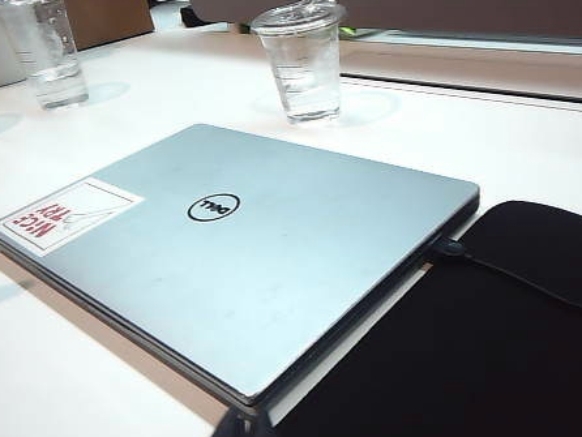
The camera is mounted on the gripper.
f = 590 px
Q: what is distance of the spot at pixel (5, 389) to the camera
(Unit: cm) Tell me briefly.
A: Approximately 34.3 cm.
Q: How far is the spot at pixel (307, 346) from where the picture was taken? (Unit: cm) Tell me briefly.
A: I'd estimate 30.2 cm.
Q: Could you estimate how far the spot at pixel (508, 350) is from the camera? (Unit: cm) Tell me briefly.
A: The camera is 29.0 cm from the spot at pixel (508, 350).
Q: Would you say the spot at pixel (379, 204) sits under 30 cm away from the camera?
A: no
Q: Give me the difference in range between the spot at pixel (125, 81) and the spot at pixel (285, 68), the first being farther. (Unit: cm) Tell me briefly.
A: I'd say 30.7 cm.
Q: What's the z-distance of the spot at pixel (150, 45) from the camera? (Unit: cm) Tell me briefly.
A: Somewhere near 107.6 cm.
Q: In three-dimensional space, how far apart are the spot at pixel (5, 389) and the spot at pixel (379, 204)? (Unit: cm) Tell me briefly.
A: roughly 25.4 cm
